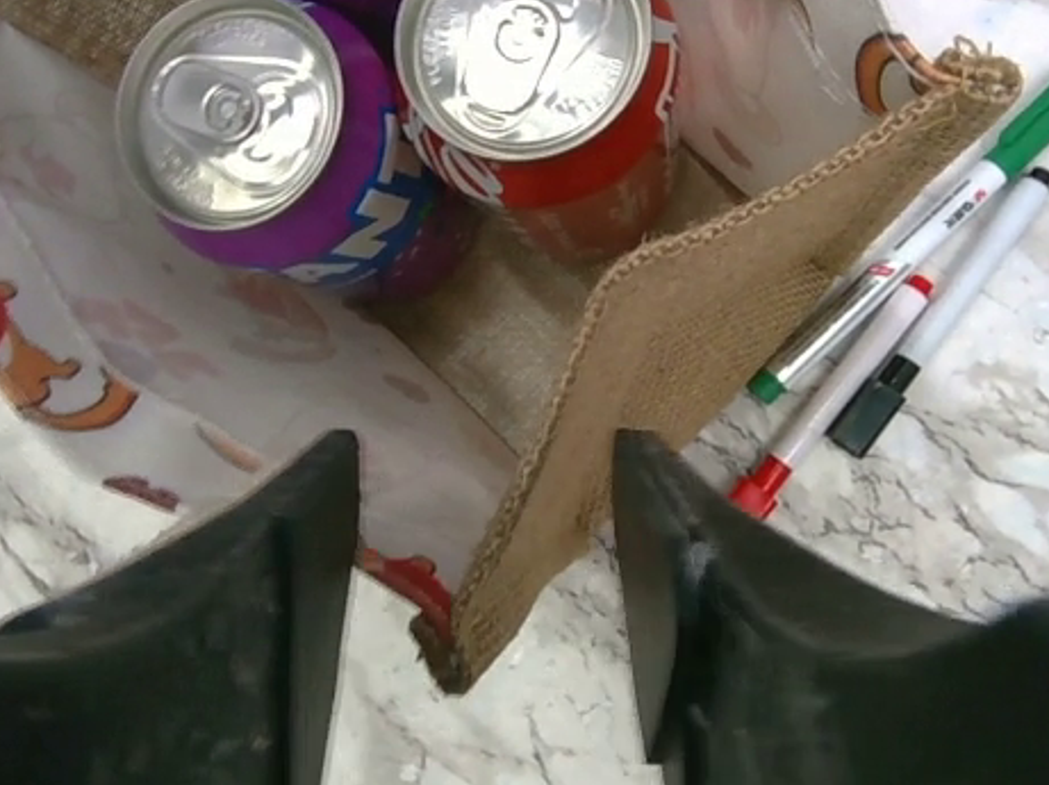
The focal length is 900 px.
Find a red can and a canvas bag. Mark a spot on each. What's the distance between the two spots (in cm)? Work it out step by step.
Red can: pixel (535, 35), depth ≈ 18.6 cm
Canvas bag: pixel (176, 374), depth ≈ 19.8 cm
Gap across the image ≈ 10.6 cm
Depth gap = 19.8 − 18.6 = 1.2 cm
Straight-line distance = √(gap across the image² + depth gap²) = √(10.6² + 1.2²) = 10.7 cm
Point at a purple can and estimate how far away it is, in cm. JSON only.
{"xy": [262, 146], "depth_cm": 19.4}
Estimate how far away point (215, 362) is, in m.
0.212
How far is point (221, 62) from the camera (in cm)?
19.7
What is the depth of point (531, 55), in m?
0.185
